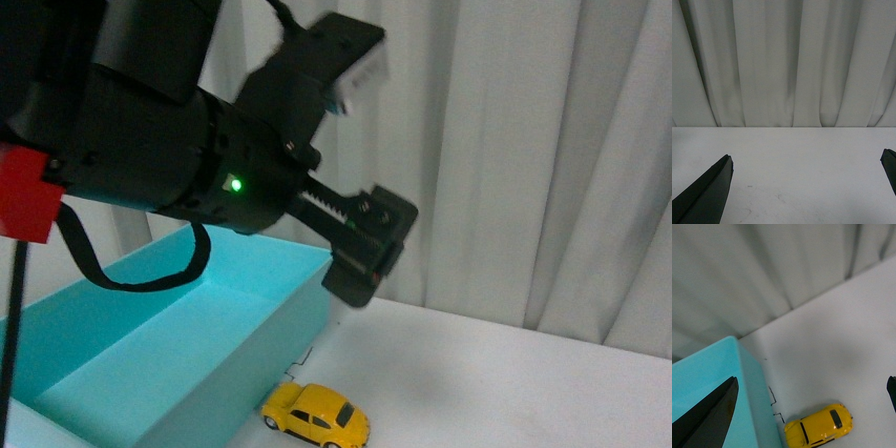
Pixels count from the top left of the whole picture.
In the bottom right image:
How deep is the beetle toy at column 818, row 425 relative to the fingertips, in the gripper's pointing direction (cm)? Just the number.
8.7
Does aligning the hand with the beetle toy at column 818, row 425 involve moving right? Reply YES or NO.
YES
